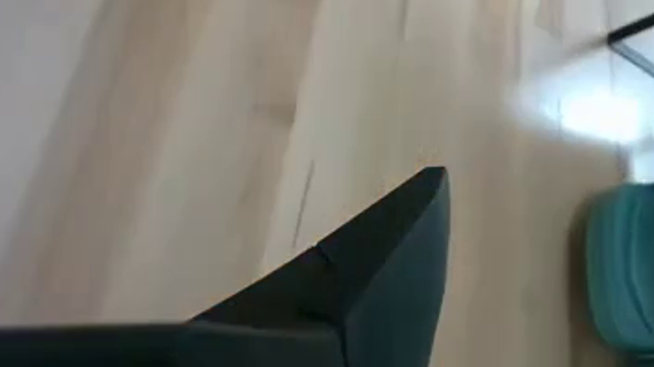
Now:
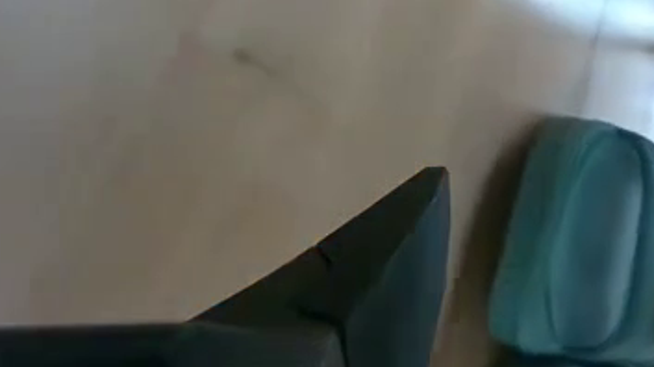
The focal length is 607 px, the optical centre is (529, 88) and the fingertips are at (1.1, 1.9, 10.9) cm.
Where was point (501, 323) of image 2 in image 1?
[607, 331]
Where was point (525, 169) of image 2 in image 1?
[587, 231]
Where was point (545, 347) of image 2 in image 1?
[648, 342]
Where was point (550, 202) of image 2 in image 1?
[610, 242]
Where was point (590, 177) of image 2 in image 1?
[642, 223]
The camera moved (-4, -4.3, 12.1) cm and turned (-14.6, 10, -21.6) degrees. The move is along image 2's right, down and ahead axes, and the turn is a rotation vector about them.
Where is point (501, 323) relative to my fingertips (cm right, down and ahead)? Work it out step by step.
Match in image 1: (607, 331)
Lens distortion: small
Corrected for the turn = (607, 331) rotated by (14.6, -10, 21.6) degrees = (440, 160)
Parallax in y = 160 - 323 = -163 px
Pixels from centre = 160 - 88 = 72 px
Depth = (focal length * move down - pixels from centre * move ahead) / parallax = (607 * (-4.3) - 72 * 12.1) / (-163) = (-2610.1 - 871.2) / (-163) = -3481.3 / (-163) = 21.4 cm
Right of the camera = (x - centre x) * depth / focal length = (501 - 529) * 21.4 / 607 = -1.0 cm
Down from the camera = (y - centre y) * depth / focal length = (323 - 88) * 21.4 / 607 = 8.3 cm
From the fingertips = (right, down, depth) - fingertips = (-1.0, 8.3, 21.4) - (1.1, 1.9, 10.9) = (-2.1, 6.4, 10.5) cm
Between the fingers? no
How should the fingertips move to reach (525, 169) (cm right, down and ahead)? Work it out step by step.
Match in image 1: (587, 231)
Lens distortion: small
Corrected for the turn = (587, 231) rotated by (14.6, -10, 21.6) degrees = (456, 68)
Parallax in y = 68 - 169 = -101 px
Pixels from centre = 68 - 88 = -20 px
Depth = (focal length * move down - pixels from centre * move ahead) / parallax = (607 * (-4.3) - (-20) * 12.1) / (-101) = (-2610.1 - (-242)) / (-101) = -2368.1 / (-101) = 23.4 cm
Right of the camera = (x - centre x) * depth / focal length = (525 - 529) * 23.4 / 607 = -0.2 cm
Down from the camera = (y - centre y) * depth / focal length = (169 - 88) * 23.4 / 607 = 3.1 cm
From the fingertips = (right, down, depth) - fingertips = (-0.2, 3.1, 23.4) - (1.1, 1.9, 10.9) = (-1.3, 1.2, 12.5) cm
Between the fingers? no
